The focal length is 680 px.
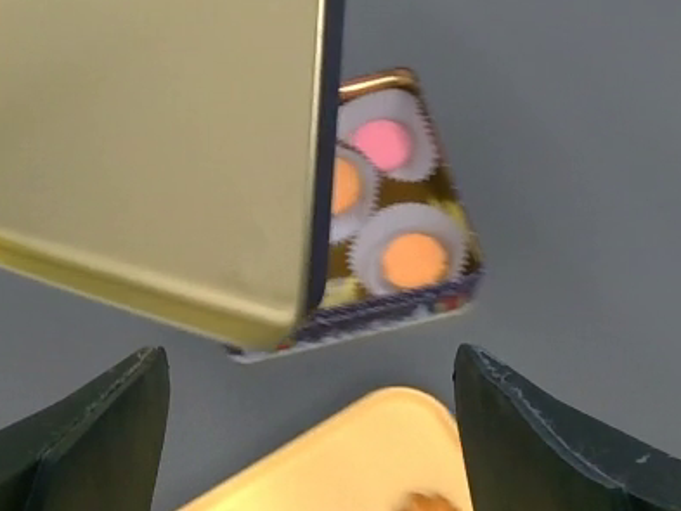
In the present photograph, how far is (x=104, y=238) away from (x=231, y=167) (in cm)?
5.3

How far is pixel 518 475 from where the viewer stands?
0.10 m

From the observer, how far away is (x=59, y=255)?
0.661ft

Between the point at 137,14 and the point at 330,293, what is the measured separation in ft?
0.97

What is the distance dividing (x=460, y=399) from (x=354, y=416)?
282 millimetres

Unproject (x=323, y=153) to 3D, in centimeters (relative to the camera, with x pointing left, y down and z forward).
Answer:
(0.4, -2.2, 14.7)

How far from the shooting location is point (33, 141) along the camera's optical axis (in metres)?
0.20

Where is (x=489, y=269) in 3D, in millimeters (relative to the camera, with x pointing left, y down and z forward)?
(-100, 10, 462)

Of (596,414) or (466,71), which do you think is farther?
(466,71)

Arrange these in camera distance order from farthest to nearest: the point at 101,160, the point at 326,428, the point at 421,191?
1. the point at 421,191
2. the point at 326,428
3. the point at 101,160

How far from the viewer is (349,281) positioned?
0.45 meters

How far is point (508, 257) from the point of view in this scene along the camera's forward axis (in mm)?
465

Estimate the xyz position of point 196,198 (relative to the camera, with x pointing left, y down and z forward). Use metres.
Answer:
(0.036, -0.014, 0.167)

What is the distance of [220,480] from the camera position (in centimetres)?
41.0

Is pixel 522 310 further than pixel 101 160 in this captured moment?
Yes

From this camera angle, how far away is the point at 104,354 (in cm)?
45.4

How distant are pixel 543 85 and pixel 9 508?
0.52 meters

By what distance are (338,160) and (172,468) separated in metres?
0.24

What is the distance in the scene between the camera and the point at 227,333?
0.16m

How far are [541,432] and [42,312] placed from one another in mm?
447

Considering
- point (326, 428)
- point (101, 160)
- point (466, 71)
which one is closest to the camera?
point (101, 160)

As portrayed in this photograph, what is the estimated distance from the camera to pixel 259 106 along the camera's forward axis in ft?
0.50

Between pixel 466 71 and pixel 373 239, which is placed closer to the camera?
pixel 373 239
